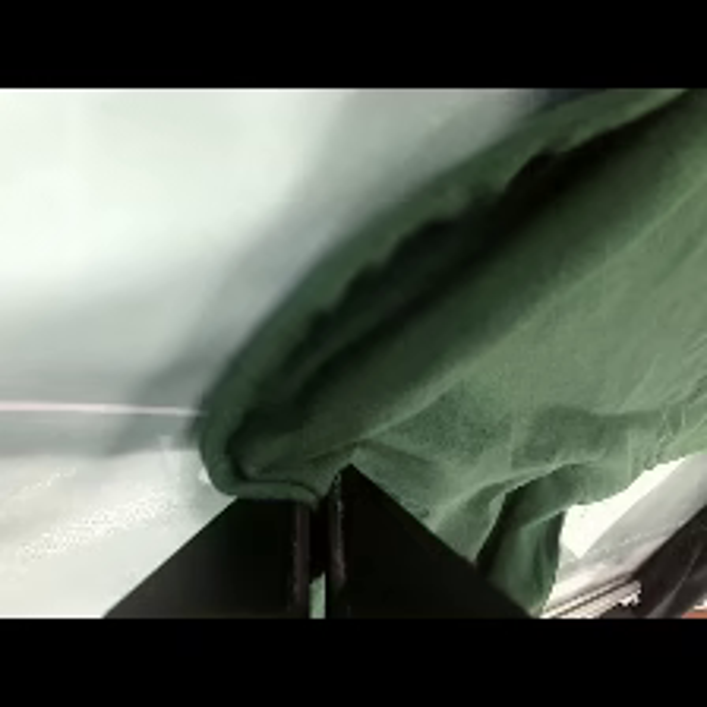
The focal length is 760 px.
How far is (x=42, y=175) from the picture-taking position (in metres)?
0.097

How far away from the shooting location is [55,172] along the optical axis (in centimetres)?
9.7
